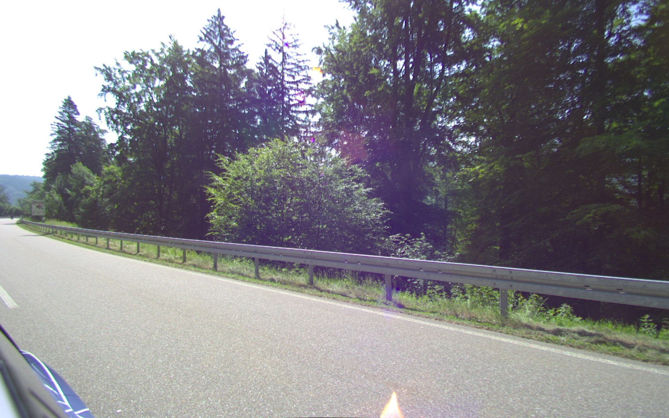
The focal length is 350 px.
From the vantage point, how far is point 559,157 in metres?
12.9

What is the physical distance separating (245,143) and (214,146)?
3.76 metres

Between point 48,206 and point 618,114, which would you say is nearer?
point 618,114

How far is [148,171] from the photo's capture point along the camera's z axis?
152 ft

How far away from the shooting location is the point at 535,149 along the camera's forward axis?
13.4 m

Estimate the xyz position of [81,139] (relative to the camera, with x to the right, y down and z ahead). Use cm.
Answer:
(-5542, -1484, 7776)

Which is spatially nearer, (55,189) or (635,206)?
(635,206)

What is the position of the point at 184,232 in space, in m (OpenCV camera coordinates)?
(-18.12, 2.97, 43.51)

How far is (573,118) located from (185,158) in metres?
38.4

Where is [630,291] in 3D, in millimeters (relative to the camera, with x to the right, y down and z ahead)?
(11365, 3071, 13136)

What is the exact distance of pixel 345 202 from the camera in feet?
54.3

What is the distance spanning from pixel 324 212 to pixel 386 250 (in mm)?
3461

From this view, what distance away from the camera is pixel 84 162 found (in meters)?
76.4

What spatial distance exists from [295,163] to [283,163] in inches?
47.8

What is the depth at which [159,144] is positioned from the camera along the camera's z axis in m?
48.6

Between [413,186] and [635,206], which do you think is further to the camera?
[413,186]

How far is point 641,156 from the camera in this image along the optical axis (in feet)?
32.1

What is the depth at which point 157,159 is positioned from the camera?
43.7 meters

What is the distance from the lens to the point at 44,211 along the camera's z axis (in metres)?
50.4

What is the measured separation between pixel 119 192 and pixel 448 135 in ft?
140

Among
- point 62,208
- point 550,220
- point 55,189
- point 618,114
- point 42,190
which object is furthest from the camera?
point 42,190

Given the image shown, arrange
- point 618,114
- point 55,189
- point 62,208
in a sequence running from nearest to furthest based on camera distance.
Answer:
point 618,114
point 62,208
point 55,189

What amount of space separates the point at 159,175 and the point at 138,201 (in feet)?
18.3
